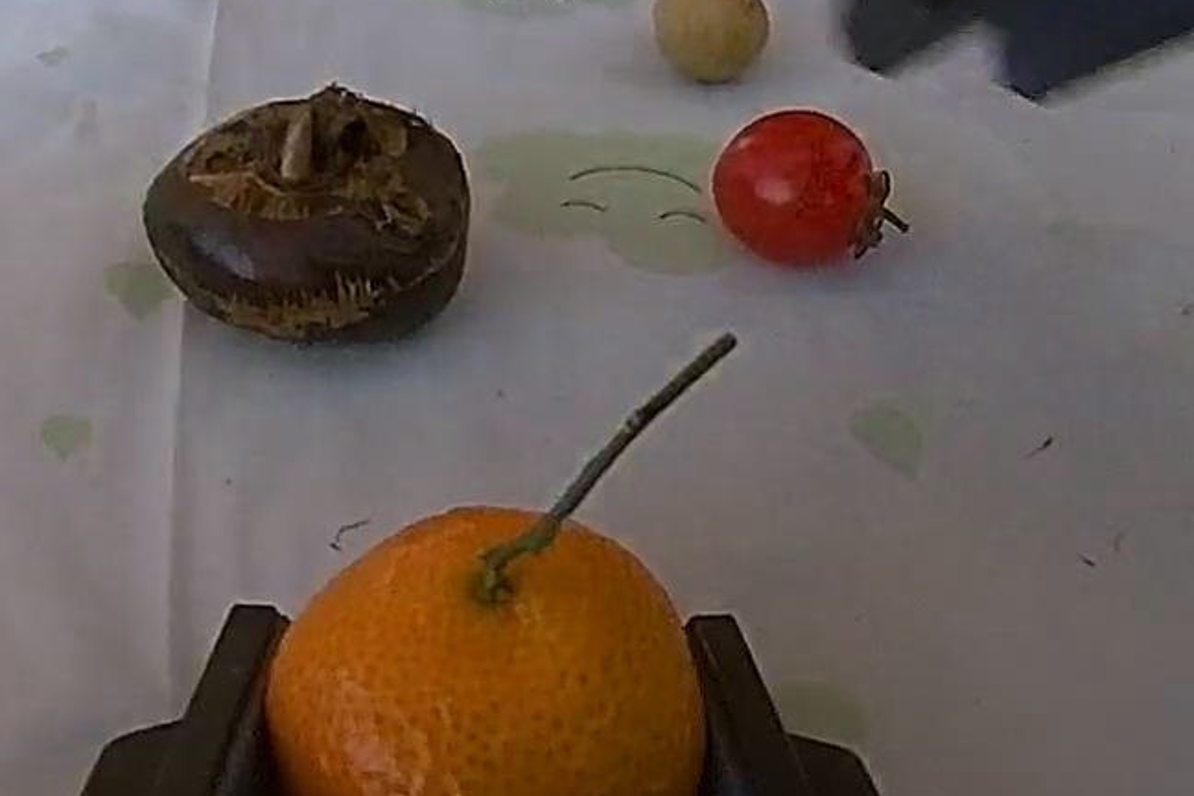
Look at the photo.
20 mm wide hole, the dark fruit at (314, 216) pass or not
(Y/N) N.
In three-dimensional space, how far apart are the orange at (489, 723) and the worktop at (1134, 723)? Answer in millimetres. 91
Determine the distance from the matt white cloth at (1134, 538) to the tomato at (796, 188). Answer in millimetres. 78
